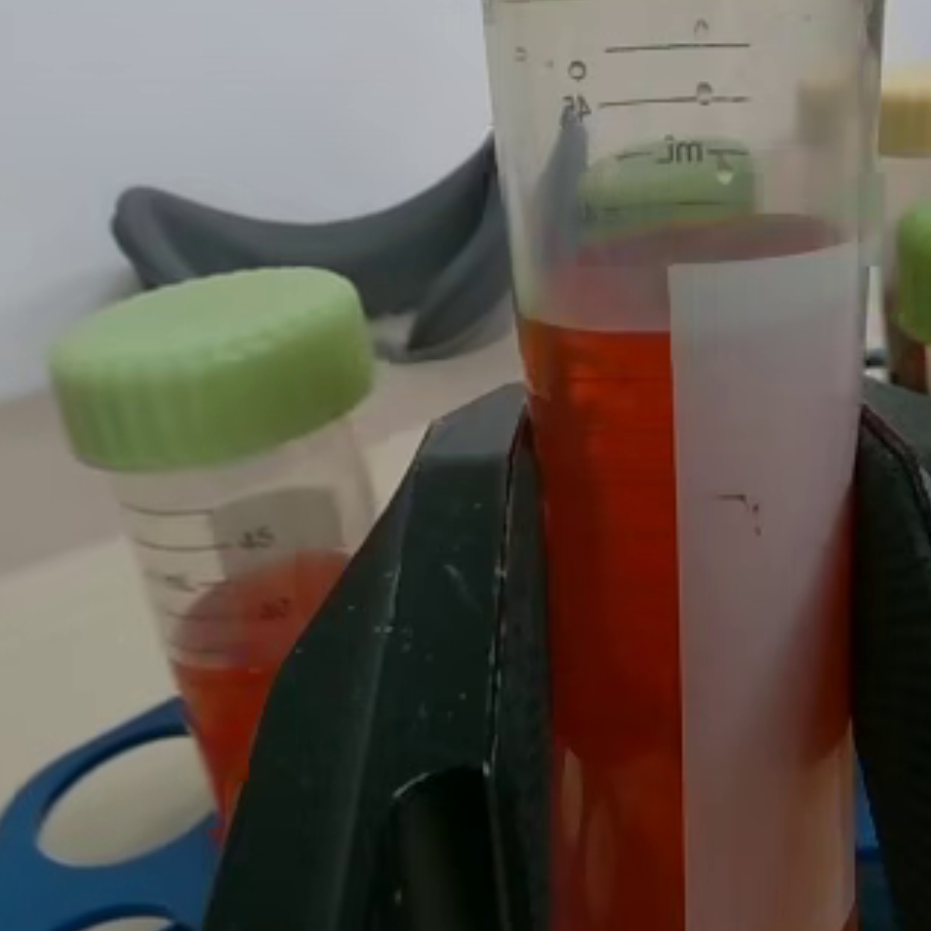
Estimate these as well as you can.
the pale green cap at (x=197, y=373) est. width (cm) ... 3.7
